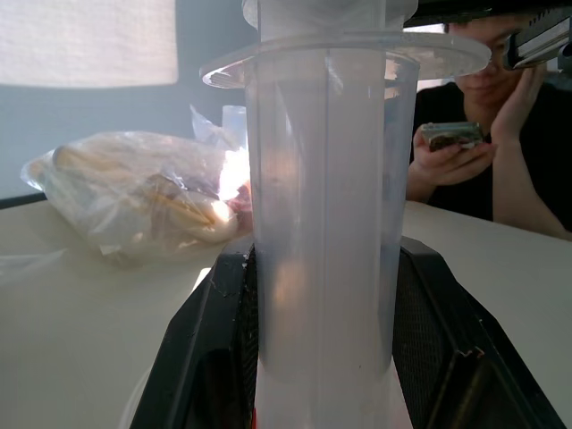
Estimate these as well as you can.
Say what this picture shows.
A gripper with dark jaws holds a translucent plastic syringe-like tube above a pale table, with a plastic bag and a person in the background.
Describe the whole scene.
A translucent, flanged plastic tube is held upright between two dark gripper jaws in the foreground. Behind it is a pale table with a clear plastic bag of tan items on the left. On the right, a person in a dark top sits holding a phone-like device, with one hand raised to their face.
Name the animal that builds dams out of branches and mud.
The beaver
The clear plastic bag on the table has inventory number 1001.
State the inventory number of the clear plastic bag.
1001
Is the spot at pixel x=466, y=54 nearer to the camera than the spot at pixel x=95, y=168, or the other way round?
spot at pixel x=466, y=54
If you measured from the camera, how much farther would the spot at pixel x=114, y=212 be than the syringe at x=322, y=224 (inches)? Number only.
12.8
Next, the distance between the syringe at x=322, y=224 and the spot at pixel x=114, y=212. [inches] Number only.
15.0
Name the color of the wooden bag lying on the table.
The bag is clear plastic, not wooden.
